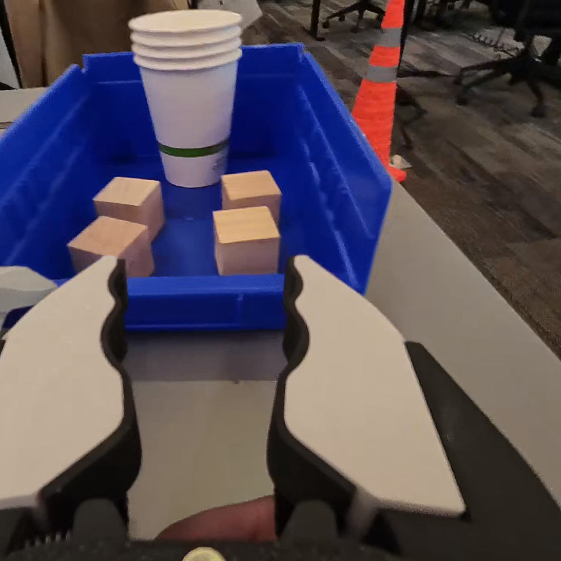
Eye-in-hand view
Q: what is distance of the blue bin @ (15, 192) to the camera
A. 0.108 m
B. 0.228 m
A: B
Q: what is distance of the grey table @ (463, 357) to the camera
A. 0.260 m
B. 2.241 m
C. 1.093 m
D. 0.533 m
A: A
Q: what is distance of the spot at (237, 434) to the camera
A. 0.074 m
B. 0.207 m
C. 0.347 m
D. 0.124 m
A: B
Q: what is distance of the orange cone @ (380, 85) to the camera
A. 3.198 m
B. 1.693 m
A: B
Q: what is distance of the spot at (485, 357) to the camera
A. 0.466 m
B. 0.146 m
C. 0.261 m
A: C
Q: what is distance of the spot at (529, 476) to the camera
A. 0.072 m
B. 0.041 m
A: A
